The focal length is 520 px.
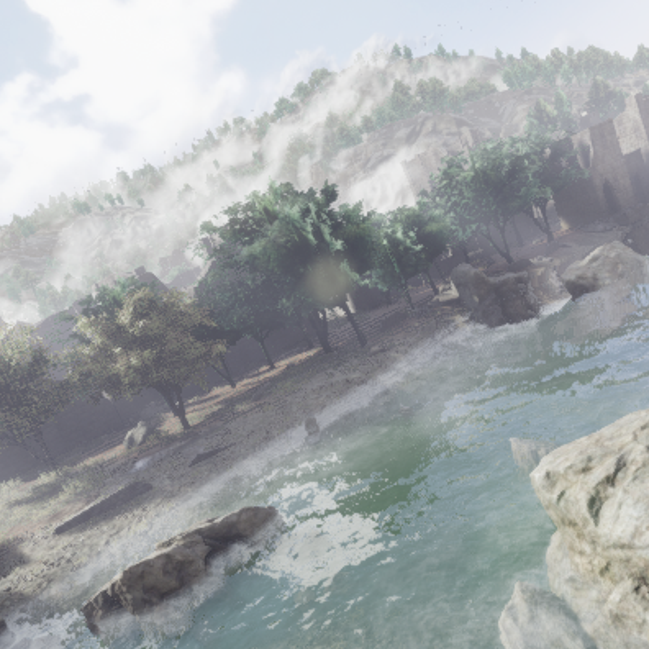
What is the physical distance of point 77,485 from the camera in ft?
89.8

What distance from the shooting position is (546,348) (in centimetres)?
2822

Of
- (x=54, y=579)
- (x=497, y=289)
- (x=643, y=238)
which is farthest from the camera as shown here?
(x=643, y=238)

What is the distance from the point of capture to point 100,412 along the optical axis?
4112 cm

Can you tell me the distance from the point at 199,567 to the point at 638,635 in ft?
39.0

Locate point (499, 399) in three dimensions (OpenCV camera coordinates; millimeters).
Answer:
(8235, 3500, 23752)

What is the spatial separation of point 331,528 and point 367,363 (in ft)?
54.5

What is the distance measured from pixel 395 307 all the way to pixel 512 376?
25.0m

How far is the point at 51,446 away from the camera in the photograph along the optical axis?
126 feet

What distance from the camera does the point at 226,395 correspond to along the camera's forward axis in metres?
37.9

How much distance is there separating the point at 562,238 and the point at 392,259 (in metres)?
23.7

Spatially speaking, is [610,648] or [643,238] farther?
[643,238]

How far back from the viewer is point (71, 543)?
2210 centimetres

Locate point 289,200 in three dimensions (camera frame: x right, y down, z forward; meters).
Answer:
(-2.16, -8.17, 35.42)

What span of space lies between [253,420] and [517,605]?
2102 centimetres

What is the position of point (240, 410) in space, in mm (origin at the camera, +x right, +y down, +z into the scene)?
(-4839, 5116, 31634)

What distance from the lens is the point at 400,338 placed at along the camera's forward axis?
37.4 m

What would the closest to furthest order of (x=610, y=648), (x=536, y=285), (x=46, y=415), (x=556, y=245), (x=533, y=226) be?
(x=610, y=648) → (x=46, y=415) → (x=536, y=285) → (x=556, y=245) → (x=533, y=226)

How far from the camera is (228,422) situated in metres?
30.1

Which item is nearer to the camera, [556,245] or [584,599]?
[584,599]

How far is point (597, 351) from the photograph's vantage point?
25.2m

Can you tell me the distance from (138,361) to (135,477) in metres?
5.66

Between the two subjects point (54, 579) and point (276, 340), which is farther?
point (276, 340)
